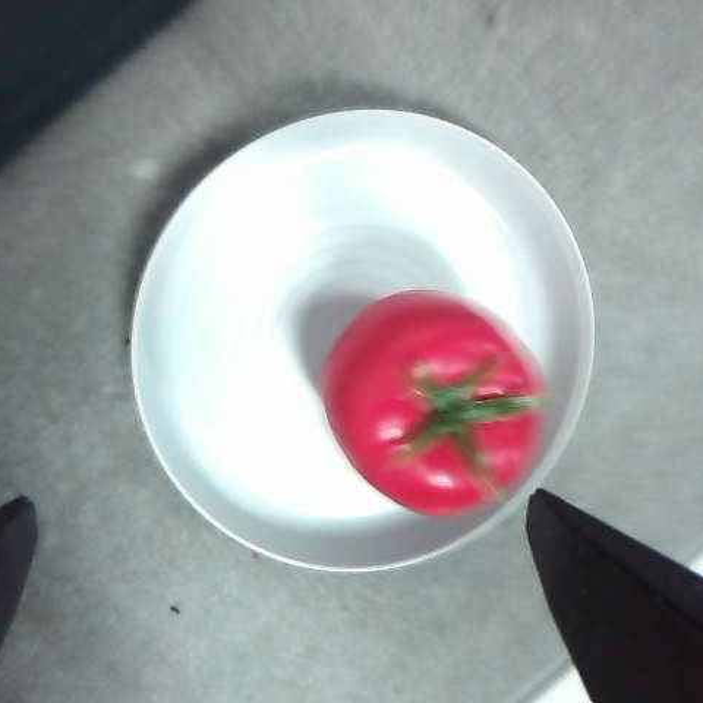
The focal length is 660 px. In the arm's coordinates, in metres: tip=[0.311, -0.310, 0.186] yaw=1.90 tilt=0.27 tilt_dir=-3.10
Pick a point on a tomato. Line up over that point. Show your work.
Tomato: pixel (431, 388)
Spot straight below the gripper: (258, 385)
Offset right in the image: about 0.055 m
Offset up in the image: about 0.007 m
Image right, in the arm's axes = (cos(yaw), sin(yaw)) = (cos(1.90), sin(1.90)) = (-0.323, 0.946)
Image up, in the arm's axes = (-sin(yaw), cos(yaw)) = (-0.946, -0.323)
Move = offset right * image right + offset up * image up = 0.055 * (-0.323, 0.946) + 0.007 * (-0.946, -0.323) = (-0.024, 0.050) m
New position = tip + move = (0.311, -0.310) + (-0.024, 0.050) = (0.287, -0.260) m
Length of the move = sqrt((-0.024)^2 + 0.050^2) = 0.055 m
Lined up before moving (within 0.02 m)? 0.055 >= 0.02, so no
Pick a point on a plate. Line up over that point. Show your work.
Plate: pixel (350, 208)
Spot straight below the gripper: (258, 385)
Offset right in the image: about 0.038 m
Offset up in the image: about 0.074 m
Image right, in the arm's axes = (cos(yaw), sin(yaw)) = (cos(1.90), sin(1.90)) = (-0.323, 0.946)
Image up, in the arm's axes = (-sin(yaw), cos(yaw)) = (-0.946, -0.323)
Move = offset right * image right + offset up * image up = 0.038 * (-0.323, 0.946) + 0.074 * (-0.946, -0.323) = (-0.082, 0.012) m
New position = tip + move = (0.311, -0.310) + (-0.082, 0.012) = (0.229, -0.298) m
Length of the move = sqrt((-0.082)^2 + 0.012^2) = 0.083 m
Lined up before moving (within 0.02 m)? 0.083 >= 0.02, so no
